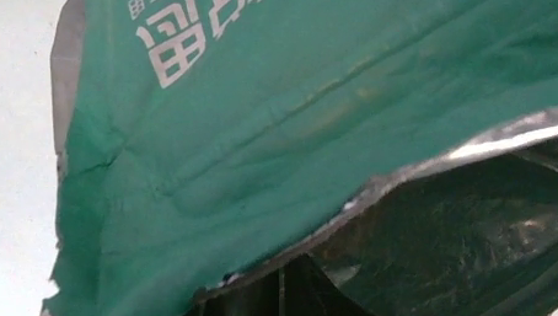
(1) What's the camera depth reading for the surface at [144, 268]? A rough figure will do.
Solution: 0.07 m, roughly.
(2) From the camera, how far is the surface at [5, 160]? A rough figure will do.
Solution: It's about 0.36 m away.
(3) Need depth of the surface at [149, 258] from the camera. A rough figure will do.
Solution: 0.08 m.
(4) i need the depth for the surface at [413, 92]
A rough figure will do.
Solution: It's roughly 0.07 m from the lens.
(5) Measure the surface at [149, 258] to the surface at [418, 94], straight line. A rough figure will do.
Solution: Roughly 0.04 m.
